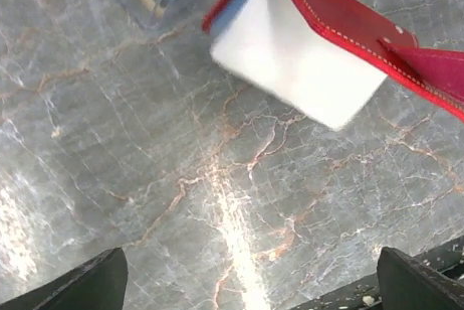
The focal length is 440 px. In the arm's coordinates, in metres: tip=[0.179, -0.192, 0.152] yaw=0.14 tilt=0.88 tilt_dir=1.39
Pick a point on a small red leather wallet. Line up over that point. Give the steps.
Small red leather wallet: pixel (447, 75)
Going straight down, the gripper lands at: (175, 221)
Error right in the image ≈ 0.069 m
Error up in the image ≈ 0.064 m
Image right, in the arm's axes = (cos(yaw), sin(yaw)) = (cos(0.14), sin(0.14)) = (0.990, 0.140)
Image up, in the arm's axes = (-sin(yaw), cos(yaw)) = (-0.140, 0.990)
Move = error right · image right + error up · image up = 0.069 · (0.990, 0.140) + 0.064 · (-0.140, 0.990) = (0.059, 0.073) m
Goal = tip + move = (0.179, -0.192) + (0.059, 0.073) = (0.238, -0.119) m
Length of the move = √(0.059² + 0.073²) = 0.094 m
Already lined up (within 0.02 m)? 0.094 ≥ 0.02, so no
